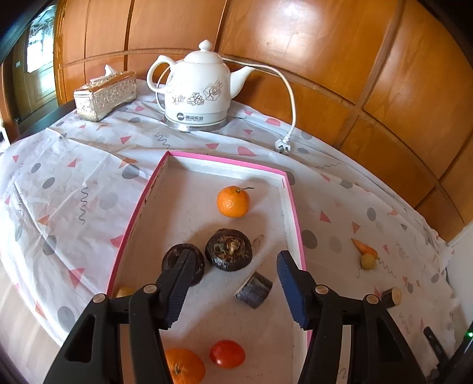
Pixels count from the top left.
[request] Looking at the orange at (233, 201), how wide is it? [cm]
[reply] That'd be about 4.0 cm.
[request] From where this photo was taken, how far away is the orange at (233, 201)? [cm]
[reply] 21.1 cm.
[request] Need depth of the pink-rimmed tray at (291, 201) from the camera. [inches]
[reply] 9.2 in.
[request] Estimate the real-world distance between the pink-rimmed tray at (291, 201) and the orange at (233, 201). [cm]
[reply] It comes to 8.0 cm.
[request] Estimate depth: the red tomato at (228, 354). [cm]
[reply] 11.3 cm from the camera.
